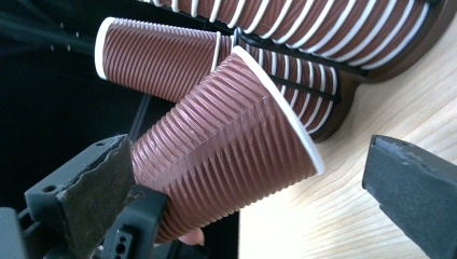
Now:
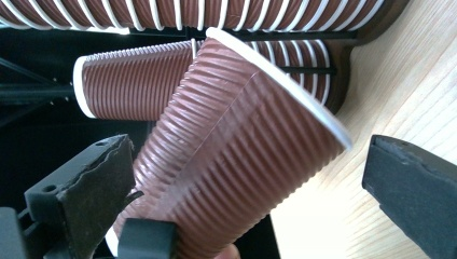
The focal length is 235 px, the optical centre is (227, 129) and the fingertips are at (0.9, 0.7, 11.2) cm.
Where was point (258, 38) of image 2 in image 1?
[279, 50]
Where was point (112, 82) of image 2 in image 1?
[133, 51]
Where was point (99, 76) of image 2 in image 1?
[122, 41]
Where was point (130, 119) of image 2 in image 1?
[140, 90]
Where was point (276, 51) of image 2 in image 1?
[291, 66]
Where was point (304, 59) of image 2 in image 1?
[314, 81]
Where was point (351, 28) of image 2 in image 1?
[365, 67]
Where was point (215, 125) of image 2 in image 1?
[223, 127]
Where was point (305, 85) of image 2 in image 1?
[308, 106]
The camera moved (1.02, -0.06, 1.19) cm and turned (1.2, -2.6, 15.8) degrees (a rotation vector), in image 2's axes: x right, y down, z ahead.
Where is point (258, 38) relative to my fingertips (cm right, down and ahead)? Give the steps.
In image 1: (279, 50)
Lens distortion: small
Corrected for the turn = (279, 50) rotated by (-1.2, 2.6, -15.8) degrees = (267, 42)
Shift in x = 267 − 258 = 9 px, too small to triangulate
Depth ≈ 19.1 cm
Right of the camera = (x − centre x) × depth / focal length = (258 − 227) × 19.1 / 235 = 2.5 cm
Down from the camera = (y − centre y) × depth / focal length = (38 − 129) × 19.1 / 235 = -7.4 cm
Offset = (right, down, depth) − fingertips = (2.5, -7.4, 19.1) − (0.9, 0.7, 11.2) = (1.6, -8.1, 7.9) cm
Between the fingers? no
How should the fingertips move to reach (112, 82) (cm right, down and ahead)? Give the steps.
In image 1: (133, 51)
Lens distortion: small
Corrected for the turn = (133, 51) rotated by (-1.2, 2.6, -15.8) degrees = (129, 84)
Shift in x = 129 − 112 = 17 px
Pixels from centre = 129 − 227 = -98 px
Depth = (focal length × move right − pixels from centre × move ahead) / shift = (235 × 1.02 − (-98) × 1.19) / 17 = (239.7 − (-116.62)) / 17 = 356.32 / 17 = 21.0 cm
Right of the camera = (x − centre x) × depth / focal length = (112 − 227) × 21.0 / 235 = -10.3 cm
Down from the camera = (y − centre y) × depth / focal length = (82 − 129) × 21.0 / 235 = -4.2 cm
Offset = (right, down, depth) − fingertips = (-10.3, -4.2, 21.0) − (0.9, 0.7, 11.2) = (-11.2, -4.9, 9.8) cm
Between the fingers? no
